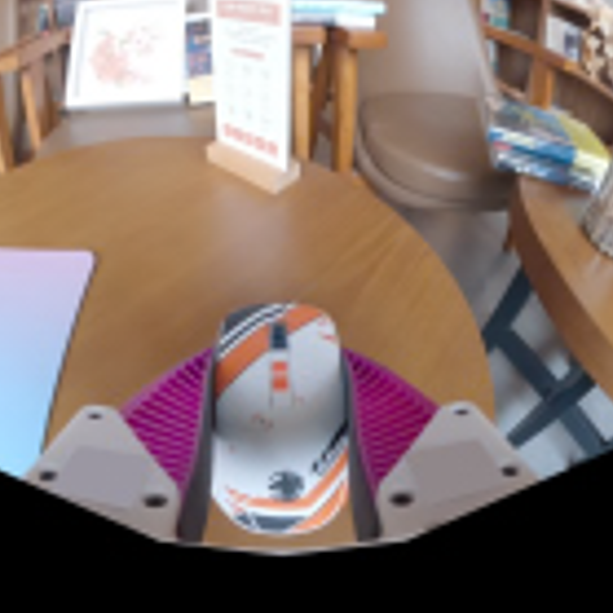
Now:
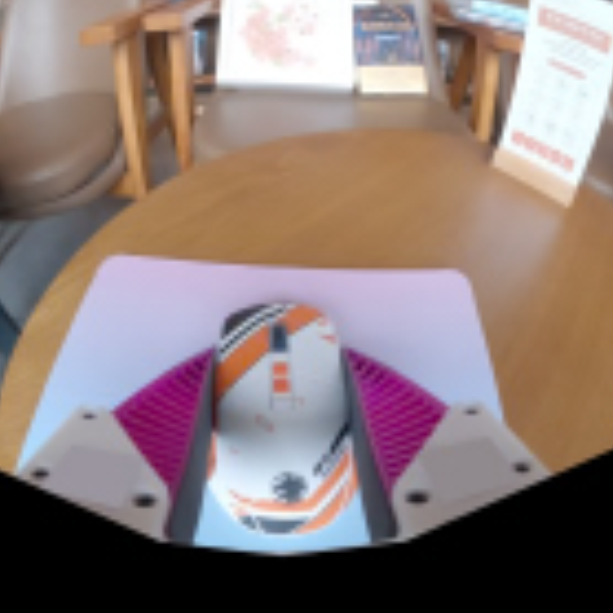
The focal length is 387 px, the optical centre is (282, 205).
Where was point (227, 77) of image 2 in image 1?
[76, 101]
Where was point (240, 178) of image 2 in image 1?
[2, 189]
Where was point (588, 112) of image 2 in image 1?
[273, 93]
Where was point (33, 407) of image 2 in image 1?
out of view
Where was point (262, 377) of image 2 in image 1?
moved
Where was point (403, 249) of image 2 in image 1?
[66, 235]
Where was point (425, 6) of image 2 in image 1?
hidden
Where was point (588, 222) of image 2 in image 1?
[292, 207]
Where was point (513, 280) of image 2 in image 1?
[141, 261]
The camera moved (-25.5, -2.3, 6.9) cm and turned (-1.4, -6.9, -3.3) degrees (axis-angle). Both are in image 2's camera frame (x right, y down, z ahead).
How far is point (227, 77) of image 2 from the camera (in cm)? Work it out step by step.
In image 1: (76, 101)
Lens distortion: too large to triangulate
Depth: about 77.3 cm
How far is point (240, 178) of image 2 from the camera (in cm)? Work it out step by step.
In image 1: (2, 189)
Lens distortion: too large to triangulate
Depth: about 35.0 cm
